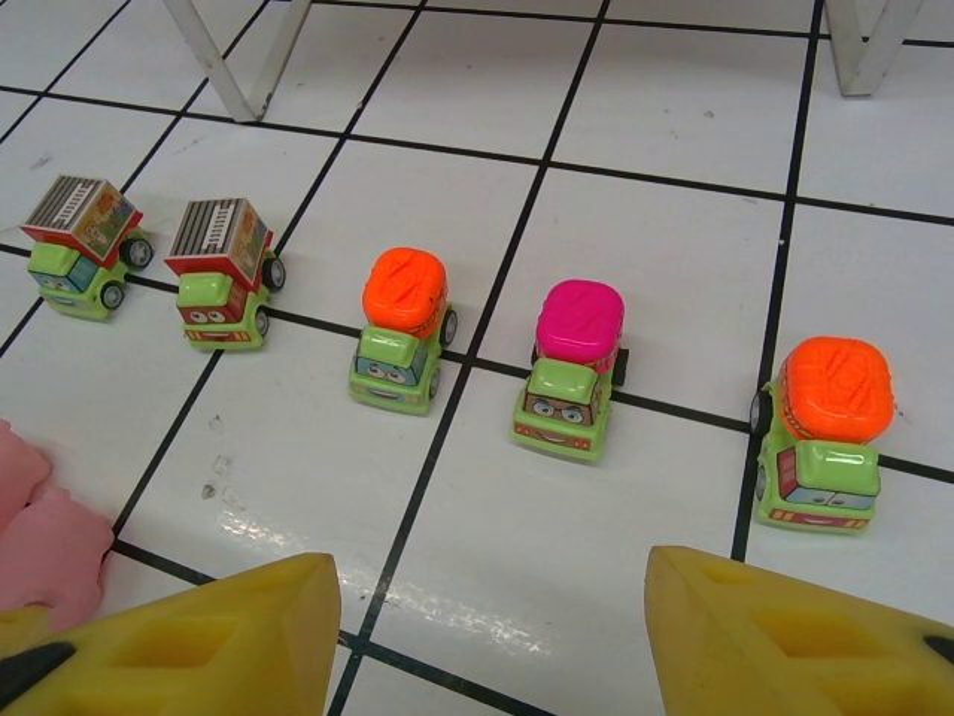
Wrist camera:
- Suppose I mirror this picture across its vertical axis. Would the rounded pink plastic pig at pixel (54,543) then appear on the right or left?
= right
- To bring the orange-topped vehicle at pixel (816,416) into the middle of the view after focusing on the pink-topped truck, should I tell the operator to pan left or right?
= right
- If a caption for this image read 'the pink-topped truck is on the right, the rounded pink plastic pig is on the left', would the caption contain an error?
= no
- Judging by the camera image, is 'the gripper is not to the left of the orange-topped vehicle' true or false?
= false
